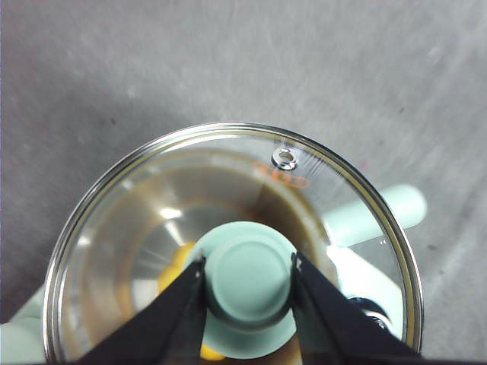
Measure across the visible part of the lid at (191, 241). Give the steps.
Real size ≈ 15.3 cm
Endpoints: (59, 240), (408, 245)
Apparent size = √((408 − 59)² + (245 − 240)²) = 349 px
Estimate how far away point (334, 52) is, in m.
0.420
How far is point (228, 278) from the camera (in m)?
0.107
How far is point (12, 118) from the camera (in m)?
0.353
